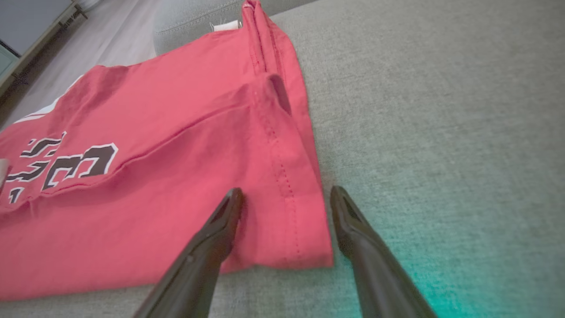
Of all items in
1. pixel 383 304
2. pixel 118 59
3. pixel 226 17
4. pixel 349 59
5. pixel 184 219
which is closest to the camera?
pixel 383 304

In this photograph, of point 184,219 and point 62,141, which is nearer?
point 184,219

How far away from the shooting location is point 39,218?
0.141 meters

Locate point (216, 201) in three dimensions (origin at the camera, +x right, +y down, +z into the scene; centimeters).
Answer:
(-3.3, 1.2, 10.8)

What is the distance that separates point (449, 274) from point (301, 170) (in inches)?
2.63

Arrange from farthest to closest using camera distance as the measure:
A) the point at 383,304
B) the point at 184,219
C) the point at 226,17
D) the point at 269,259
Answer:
the point at 226,17
the point at 184,219
the point at 269,259
the point at 383,304

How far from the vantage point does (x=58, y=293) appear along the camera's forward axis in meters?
0.114

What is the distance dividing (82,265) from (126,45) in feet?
5.917

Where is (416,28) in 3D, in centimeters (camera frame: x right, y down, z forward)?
(9.0, -10.1, 14.3)

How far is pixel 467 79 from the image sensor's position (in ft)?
0.364

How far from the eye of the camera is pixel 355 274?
0.247 feet

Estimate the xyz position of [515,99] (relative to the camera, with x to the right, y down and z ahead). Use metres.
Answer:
(0.112, -0.037, 0.099)

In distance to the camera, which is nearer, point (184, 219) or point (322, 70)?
point (184, 219)

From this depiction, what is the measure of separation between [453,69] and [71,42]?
292.7cm

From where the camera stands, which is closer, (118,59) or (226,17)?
(226,17)

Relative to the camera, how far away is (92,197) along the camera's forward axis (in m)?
0.134

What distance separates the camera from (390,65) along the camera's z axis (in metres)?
0.130

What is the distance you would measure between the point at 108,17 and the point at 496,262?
2.893 m

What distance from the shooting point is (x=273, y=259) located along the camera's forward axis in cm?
8.7

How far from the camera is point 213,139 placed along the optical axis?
113mm

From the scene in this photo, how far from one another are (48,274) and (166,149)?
9.9cm

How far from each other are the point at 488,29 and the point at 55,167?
329mm

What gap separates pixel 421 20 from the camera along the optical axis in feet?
0.481
